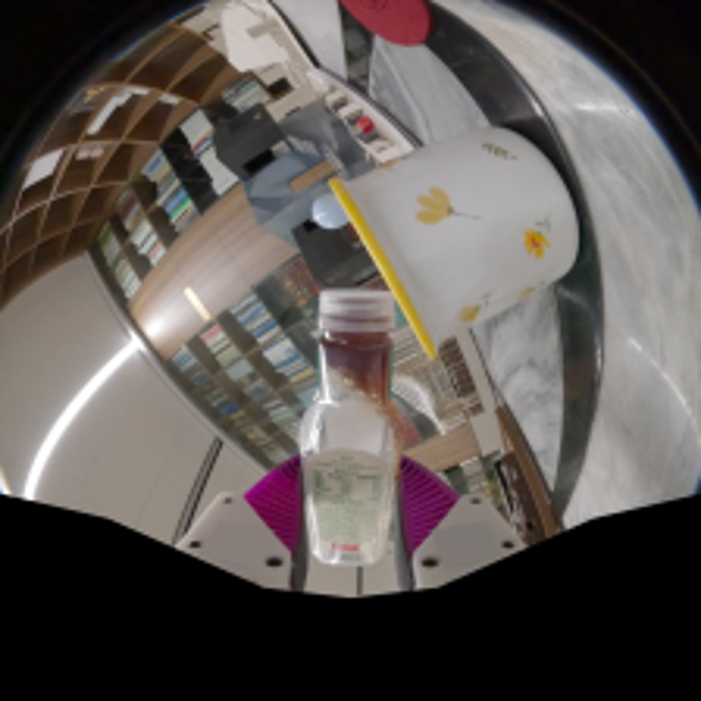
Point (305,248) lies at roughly 36.5 cm from the camera.
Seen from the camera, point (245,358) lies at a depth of 236.6 cm.
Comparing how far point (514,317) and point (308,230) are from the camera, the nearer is point (514,317).
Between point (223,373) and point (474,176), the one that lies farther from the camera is point (223,373).
